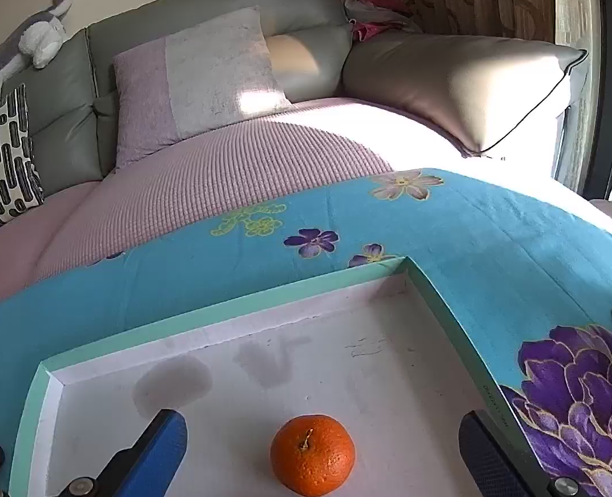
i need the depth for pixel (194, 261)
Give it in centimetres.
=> 32.1 centimetres from the camera.
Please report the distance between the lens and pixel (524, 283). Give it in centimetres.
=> 22.1 centimetres or so.
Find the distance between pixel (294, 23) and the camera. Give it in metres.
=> Pixel (294, 23) sits about 0.866 metres away.
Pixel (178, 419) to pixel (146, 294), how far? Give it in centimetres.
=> Approximately 21.9 centimetres.
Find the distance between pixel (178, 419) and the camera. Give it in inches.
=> Its depth is about 4.0 inches.
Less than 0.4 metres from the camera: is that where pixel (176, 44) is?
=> no
